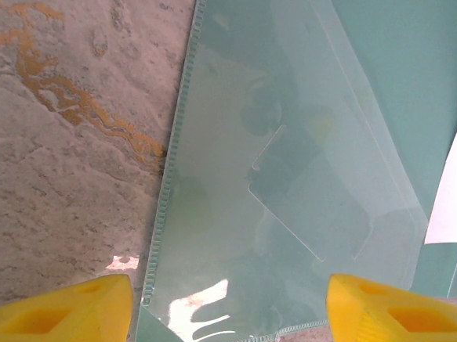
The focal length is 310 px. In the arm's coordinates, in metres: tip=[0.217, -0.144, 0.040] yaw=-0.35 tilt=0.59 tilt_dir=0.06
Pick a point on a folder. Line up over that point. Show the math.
Folder: at (409, 50)
Going straight down, the gripper lands at: (190, 254)
Offset right in the image ≈ 0.123 m
Offset up in the image ≈ 0.082 m
Image right, in the arm's axes = (cos(yaw), sin(yaw)) = (cos(-0.35), sin(-0.35)) = (0.939, -0.343)
Image up, in the arm's axes = (-sin(yaw), cos(yaw)) = (0.343, 0.939)
Move = offset right * image right + offset up * image up = 0.123 * (0.939, -0.343) + 0.082 * (0.343, 0.939) = (0.144, 0.035) m
New position = tip + move = (0.217, -0.144) + (0.144, 0.035) = (0.361, -0.109) m
Length of the move = sqrt(0.144^2 + 0.035^2) = 0.148 m
Lined up before moving (within 0.02 m)? 0.148 >= 0.02, so no
